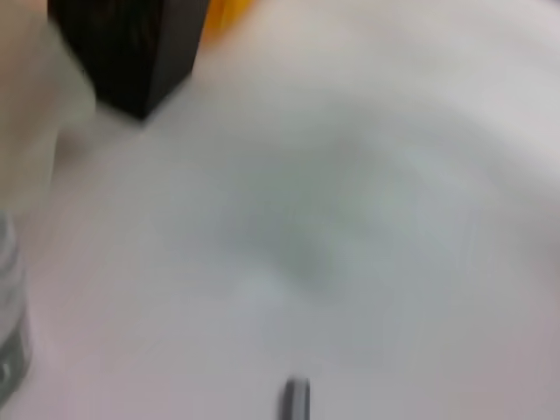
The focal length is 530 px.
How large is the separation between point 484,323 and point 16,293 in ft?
0.90

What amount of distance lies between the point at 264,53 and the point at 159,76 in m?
0.14

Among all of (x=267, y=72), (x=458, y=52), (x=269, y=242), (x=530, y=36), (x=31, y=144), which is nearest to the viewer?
(x=31, y=144)

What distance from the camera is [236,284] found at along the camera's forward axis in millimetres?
302

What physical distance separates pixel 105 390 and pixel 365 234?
0.19 m

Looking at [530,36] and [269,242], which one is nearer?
[269,242]

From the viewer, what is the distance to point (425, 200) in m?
0.39

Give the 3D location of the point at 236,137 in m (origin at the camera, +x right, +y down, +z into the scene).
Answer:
(-0.026, -0.053, 0.376)

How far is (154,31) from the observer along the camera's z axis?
297mm

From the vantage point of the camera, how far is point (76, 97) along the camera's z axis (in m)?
0.29

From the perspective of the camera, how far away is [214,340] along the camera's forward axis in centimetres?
27.8

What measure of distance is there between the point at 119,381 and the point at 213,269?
3.13 inches

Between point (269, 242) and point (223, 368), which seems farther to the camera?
point (269, 242)

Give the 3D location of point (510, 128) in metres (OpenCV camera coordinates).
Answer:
(0.216, -0.077, 0.491)

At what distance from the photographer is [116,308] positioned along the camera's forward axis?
0.27 m

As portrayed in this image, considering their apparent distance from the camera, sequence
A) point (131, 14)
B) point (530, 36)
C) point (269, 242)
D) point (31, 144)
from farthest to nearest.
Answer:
point (530, 36) → point (269, 242) → point (131, 14) → point (31, 144)

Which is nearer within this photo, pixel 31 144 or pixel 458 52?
pixel 31 144

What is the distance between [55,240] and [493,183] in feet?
1.08

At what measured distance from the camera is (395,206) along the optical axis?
0.38m

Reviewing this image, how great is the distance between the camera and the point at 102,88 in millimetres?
342

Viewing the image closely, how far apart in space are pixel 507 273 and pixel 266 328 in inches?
7.32

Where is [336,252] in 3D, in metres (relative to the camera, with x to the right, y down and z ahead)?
(0.040, 0.026, 0.338)

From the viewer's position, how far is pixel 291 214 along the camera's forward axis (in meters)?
0.35
